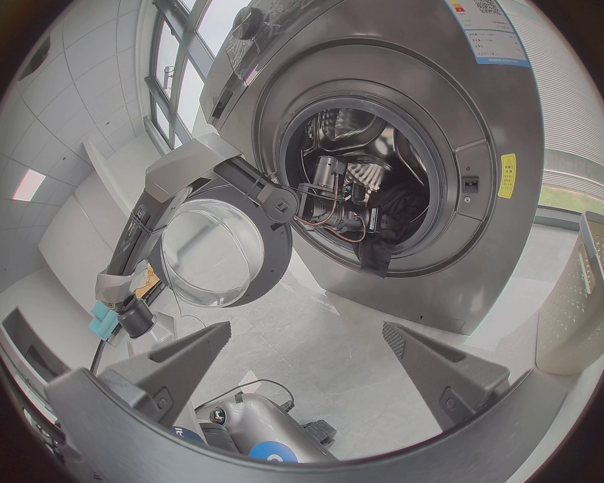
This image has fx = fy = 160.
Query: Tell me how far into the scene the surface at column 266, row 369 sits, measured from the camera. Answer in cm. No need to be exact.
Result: Looks like 54 cm.
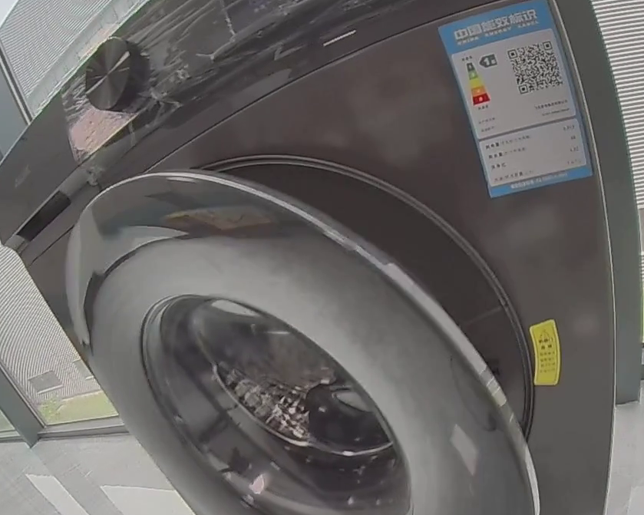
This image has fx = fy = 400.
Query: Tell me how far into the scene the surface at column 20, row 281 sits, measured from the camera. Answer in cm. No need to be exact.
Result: Looks like 156 cm.
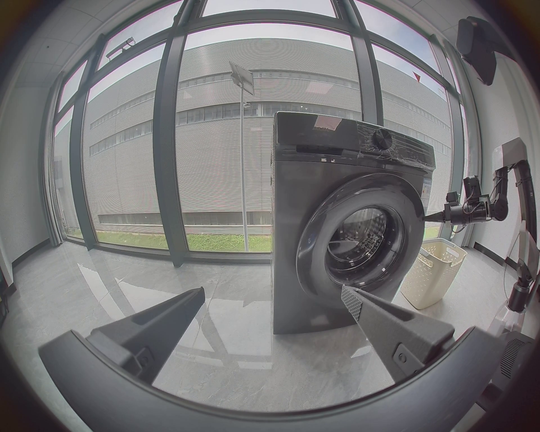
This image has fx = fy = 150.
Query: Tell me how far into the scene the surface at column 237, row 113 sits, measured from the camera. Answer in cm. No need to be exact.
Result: Looks like 85 cm.
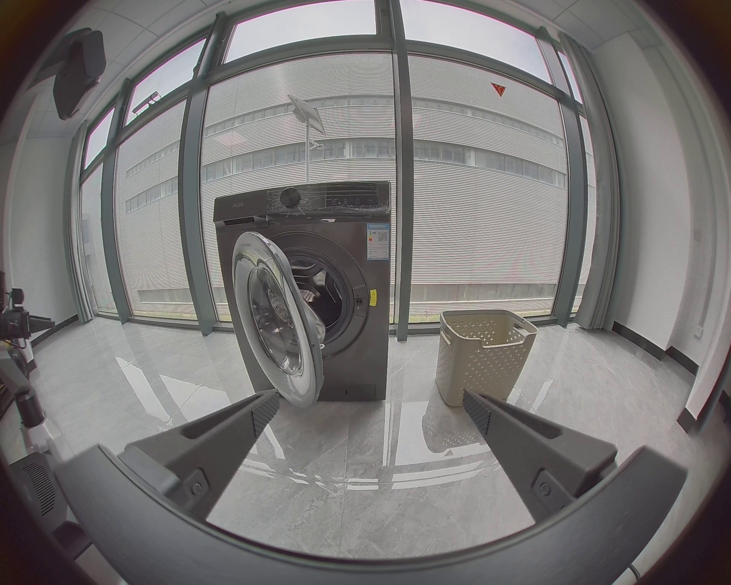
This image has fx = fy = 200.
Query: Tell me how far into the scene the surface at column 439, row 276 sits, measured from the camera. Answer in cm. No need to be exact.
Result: Looks like 126 cm.
